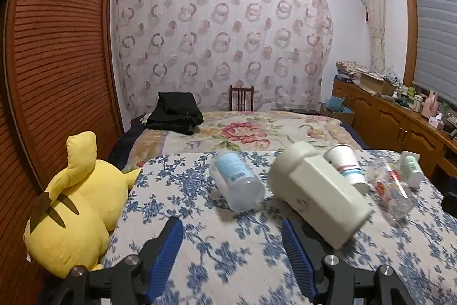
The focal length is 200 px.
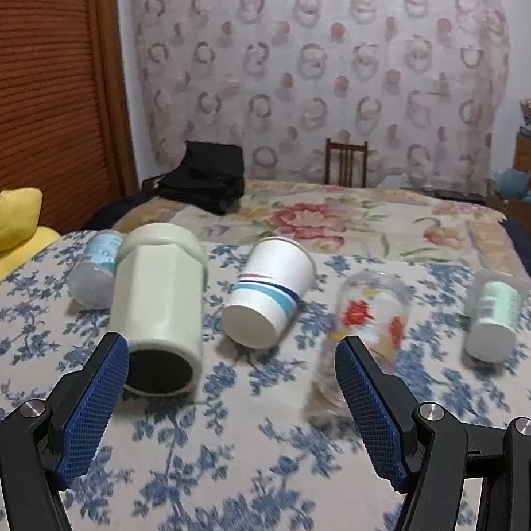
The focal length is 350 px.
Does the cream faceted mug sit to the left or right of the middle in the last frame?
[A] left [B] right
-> A
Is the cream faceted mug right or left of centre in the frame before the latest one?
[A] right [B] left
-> A
